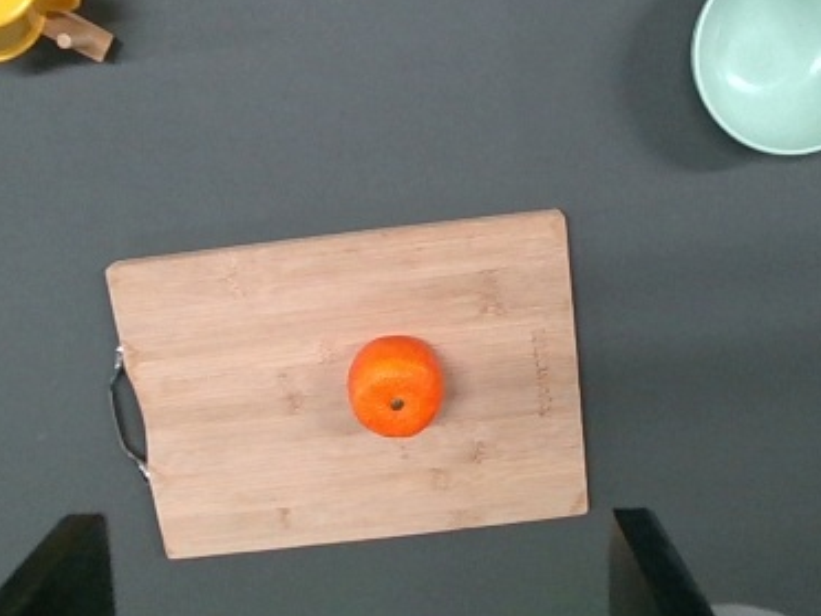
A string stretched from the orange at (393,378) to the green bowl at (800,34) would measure 36 centimeters.
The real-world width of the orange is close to 6 centimeters.
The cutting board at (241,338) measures 33 centimeters across.
